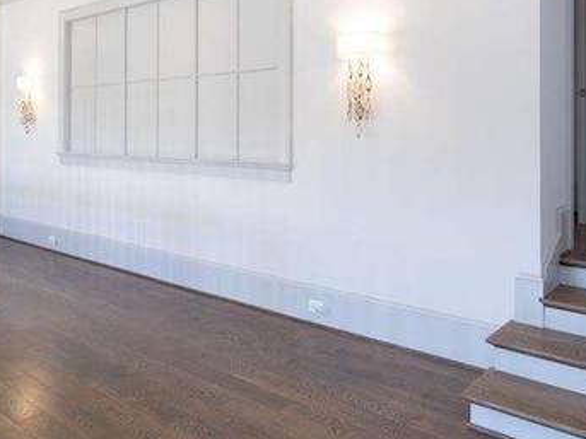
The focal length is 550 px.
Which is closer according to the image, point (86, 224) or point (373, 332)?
point (373, 332)

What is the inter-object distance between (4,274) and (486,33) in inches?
187

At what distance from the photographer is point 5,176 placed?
715 centimetres

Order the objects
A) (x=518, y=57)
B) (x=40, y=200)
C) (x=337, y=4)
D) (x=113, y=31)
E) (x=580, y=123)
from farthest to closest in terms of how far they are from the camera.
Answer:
(x=40, y=200)
(x=113, y=31)
(x=580, y=123)
(x=337, y=4)
(x=518, y=57)

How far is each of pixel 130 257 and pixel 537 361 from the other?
386 cm

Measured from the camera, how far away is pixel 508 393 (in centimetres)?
254

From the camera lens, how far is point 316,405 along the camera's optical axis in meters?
2.85

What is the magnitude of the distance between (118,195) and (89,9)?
1941mm

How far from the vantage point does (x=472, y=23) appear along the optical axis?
2.95 meters

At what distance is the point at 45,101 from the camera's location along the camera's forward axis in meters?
6.38

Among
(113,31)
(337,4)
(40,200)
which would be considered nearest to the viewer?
(337,4)

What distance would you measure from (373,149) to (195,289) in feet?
6.89

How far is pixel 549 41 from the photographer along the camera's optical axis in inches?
110

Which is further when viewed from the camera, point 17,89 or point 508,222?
point 17,89

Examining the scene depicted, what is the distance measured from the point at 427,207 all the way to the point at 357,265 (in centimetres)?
66

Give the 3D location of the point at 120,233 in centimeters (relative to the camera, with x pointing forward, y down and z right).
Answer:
(554, 11, -164)

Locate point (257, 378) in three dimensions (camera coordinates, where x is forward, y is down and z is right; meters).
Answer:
(3.16, 0.86, -0.18)

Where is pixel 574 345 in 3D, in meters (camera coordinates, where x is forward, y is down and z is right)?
(2.62, 0.60, 1.35)

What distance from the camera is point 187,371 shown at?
10.7 feet

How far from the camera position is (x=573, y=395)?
98.0 inches

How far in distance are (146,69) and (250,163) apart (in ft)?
5.61

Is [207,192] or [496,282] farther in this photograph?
[207,192]

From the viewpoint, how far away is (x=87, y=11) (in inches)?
223
